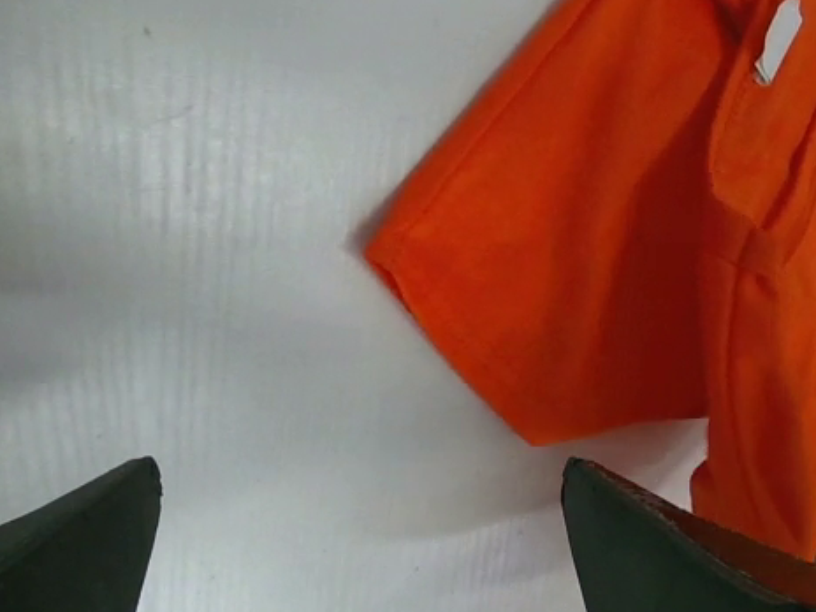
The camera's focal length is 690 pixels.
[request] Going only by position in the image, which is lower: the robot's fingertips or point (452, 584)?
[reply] Point (452, 584).
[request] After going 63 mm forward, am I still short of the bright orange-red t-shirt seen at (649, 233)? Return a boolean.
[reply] True
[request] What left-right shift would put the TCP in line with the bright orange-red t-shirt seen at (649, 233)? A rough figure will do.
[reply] Right by 113 mm.
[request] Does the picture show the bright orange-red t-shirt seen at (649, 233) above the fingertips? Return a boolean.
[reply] True.
